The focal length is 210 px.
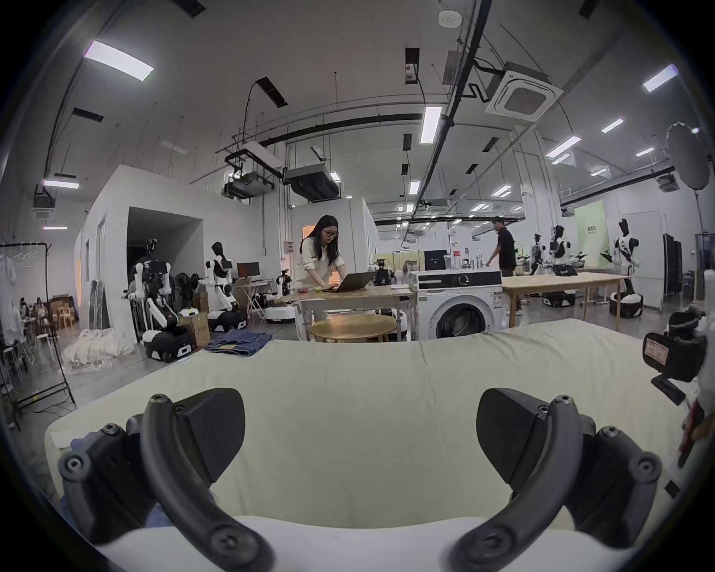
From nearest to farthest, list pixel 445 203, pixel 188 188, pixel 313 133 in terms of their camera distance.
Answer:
pixel 188 188
pixel 313 133
pixel 445 203

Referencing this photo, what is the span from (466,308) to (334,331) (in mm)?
970

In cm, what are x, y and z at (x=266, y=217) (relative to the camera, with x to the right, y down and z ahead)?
(-272.0, -205.7, 574.6)

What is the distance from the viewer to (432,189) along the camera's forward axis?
27.918ft

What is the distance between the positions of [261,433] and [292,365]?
364mm

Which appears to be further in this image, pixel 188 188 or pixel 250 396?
pixel 188 188

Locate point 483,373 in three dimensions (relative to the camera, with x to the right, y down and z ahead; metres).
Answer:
(0.373, 0.259, 0.525)

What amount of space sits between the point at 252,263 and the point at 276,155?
329.6 cm

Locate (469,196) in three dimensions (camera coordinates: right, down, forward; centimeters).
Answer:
(473.2, -383.9, 771.5)

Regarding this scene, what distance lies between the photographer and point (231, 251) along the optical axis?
476.0cm

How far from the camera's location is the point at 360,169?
319.65 inches

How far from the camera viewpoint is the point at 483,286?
3.901ft

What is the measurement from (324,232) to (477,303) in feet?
4.62

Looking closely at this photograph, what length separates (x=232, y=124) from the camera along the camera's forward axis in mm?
4022

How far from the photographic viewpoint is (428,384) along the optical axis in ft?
1.73

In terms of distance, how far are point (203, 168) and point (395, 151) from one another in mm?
6660

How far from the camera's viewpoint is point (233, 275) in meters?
4.78

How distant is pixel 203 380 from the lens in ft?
1.73

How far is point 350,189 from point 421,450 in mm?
9639

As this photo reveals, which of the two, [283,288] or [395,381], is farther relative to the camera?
[283,288]

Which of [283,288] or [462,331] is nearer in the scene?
[462,331]

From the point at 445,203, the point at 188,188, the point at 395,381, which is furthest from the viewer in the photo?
the point at 445,203

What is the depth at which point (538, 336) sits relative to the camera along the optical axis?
0.67 metres
